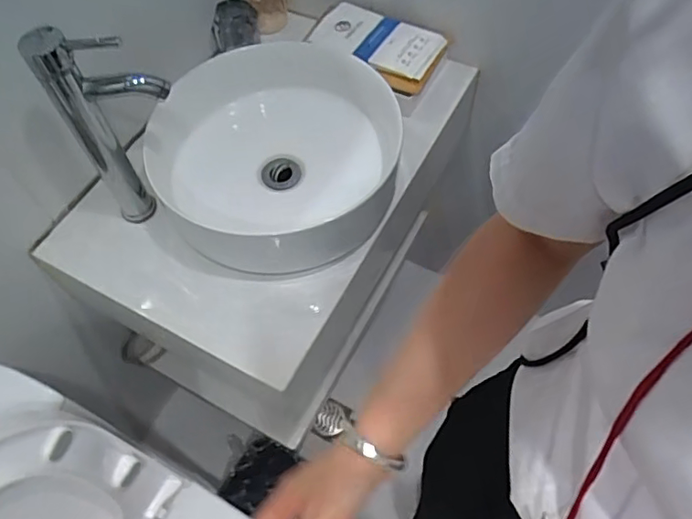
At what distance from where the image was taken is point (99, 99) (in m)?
0.662

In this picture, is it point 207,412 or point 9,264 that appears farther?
point 207,412

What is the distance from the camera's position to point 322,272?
776 millimetres

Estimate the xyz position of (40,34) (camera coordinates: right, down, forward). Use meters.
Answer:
(-0.331, -0.245, 0.596)

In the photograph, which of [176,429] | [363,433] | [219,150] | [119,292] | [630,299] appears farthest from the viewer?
[176,429]

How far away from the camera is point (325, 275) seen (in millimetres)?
778

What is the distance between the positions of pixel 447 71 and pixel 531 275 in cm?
61.2

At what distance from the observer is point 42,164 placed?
76.4 centimetres

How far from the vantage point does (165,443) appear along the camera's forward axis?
132.0 cm

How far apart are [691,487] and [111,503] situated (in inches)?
30.98

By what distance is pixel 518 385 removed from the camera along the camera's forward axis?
0.518m

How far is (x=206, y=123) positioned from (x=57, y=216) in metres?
0.263

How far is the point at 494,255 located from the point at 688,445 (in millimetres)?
205

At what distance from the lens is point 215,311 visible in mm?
747

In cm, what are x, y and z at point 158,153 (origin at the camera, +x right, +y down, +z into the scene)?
(-26.1, -14.8, 76.8)

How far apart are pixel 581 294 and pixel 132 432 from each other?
111.9 cm

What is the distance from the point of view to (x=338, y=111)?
2.926 feet

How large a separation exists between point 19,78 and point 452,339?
620 mm

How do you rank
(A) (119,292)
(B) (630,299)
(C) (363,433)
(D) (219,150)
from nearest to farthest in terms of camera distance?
(B) (630,299) → (C) (363,433) → (A) (119,292) → (D) (219,150)

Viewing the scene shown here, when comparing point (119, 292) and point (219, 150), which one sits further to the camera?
point (219, 150)

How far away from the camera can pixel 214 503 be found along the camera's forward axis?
94.6 centimetres

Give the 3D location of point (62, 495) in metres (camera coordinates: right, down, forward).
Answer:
(-0.374, 0.312, 0.725)

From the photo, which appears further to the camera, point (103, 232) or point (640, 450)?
point (103, 232)
